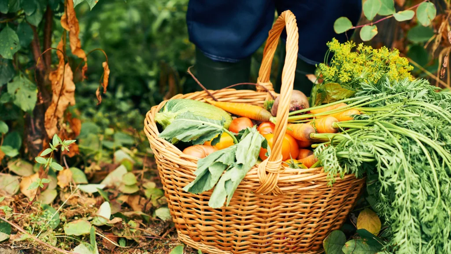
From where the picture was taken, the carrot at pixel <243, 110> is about 126.4 cm away.
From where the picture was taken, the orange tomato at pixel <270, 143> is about 113.0 cm away.
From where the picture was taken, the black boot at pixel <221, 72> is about 135.1 cm away.
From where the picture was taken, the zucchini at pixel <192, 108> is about 119.9 cm away.
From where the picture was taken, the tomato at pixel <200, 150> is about 110.1 cm away.
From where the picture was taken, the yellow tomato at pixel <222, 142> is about 116.6 cm away.
